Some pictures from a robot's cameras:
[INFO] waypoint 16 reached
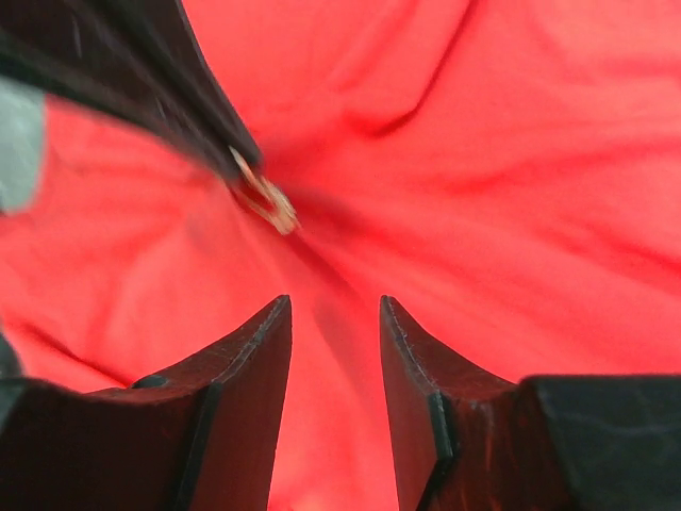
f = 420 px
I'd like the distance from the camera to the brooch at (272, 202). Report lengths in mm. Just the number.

136

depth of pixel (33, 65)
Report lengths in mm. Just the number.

94

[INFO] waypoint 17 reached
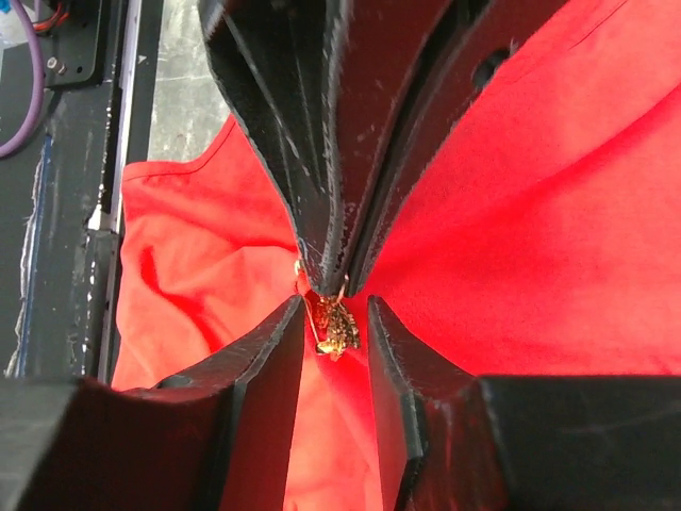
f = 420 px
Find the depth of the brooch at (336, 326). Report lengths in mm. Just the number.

139

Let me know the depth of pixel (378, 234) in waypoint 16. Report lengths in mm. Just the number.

226

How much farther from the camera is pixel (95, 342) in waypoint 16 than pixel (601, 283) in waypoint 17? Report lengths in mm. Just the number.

39

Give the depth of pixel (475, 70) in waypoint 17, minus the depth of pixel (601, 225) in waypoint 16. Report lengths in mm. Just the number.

-124

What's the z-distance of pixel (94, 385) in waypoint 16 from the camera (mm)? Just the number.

246

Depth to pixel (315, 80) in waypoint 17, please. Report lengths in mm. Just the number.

98

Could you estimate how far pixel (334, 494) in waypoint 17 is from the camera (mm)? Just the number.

241

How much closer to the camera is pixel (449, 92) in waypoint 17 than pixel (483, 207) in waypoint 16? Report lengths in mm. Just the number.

134

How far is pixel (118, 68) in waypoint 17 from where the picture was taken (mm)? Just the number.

341

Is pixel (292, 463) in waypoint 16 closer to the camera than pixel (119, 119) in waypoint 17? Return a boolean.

true

